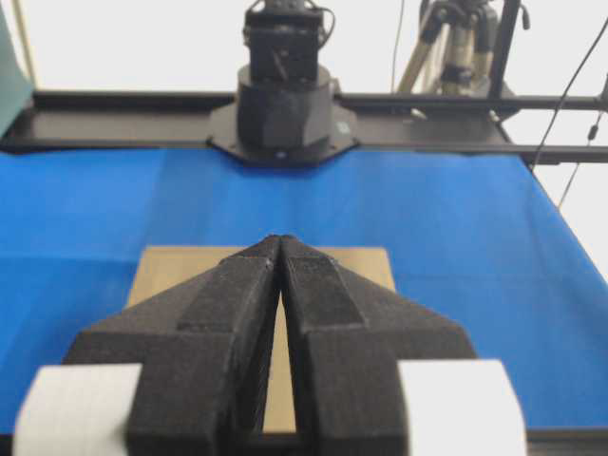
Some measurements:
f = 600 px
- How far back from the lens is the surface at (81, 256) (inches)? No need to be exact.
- Approx. 22 in
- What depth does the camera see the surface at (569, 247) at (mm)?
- Approx. 587 mm
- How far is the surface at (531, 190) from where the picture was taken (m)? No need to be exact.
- Approx. 0.69 m
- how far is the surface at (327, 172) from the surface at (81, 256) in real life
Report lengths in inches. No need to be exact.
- Approx. 12 in
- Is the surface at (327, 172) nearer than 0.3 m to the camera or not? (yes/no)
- No
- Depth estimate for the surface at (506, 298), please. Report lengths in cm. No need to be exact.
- Approx. 52 cm
